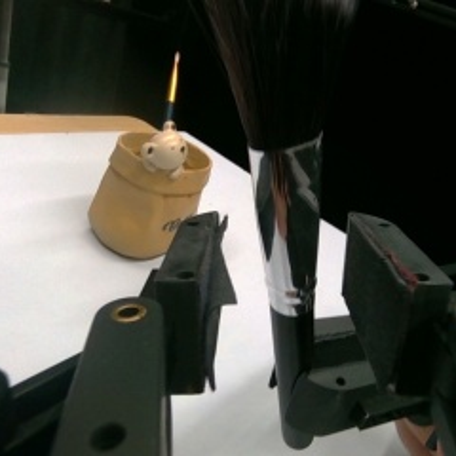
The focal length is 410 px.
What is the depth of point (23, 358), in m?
0.214
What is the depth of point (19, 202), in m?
0.329
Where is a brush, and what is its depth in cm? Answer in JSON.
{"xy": [278, 37], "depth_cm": 6.8}
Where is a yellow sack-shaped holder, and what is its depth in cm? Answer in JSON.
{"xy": [147, 198], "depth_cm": 29.1}
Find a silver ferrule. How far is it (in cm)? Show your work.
Pixel: (285, 175)
Edge pixels: (259, 225), (318, 225)
Span in the image = 318 - 259 = 59 px
Real span ~ 1.3 cm
Depth = focal length * real span / span in the image = 410 * 1.3 / 59 = 9.0 cm
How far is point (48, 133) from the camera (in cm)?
45.4
